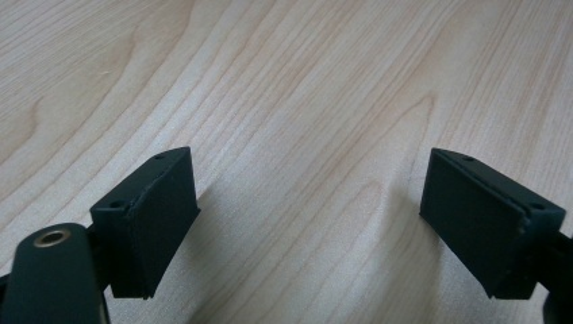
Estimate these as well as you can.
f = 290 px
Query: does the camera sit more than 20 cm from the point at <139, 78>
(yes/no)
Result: no
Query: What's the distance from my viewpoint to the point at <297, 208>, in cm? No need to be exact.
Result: 10
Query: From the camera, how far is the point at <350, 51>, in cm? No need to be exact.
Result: 14
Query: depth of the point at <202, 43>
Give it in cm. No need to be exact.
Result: 14
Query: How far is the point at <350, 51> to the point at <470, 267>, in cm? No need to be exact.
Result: 10
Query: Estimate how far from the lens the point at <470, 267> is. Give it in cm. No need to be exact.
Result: 7
